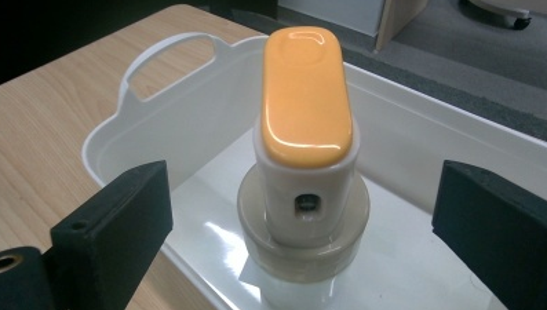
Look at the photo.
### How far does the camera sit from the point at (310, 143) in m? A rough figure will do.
0.08m

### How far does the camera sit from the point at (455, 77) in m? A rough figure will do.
1.31m

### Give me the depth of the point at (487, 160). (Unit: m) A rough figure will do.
0.19m

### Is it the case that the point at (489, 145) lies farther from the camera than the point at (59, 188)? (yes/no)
no

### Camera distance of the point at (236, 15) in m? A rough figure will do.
1.72m

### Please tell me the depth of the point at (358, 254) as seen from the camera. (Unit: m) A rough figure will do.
0.22m

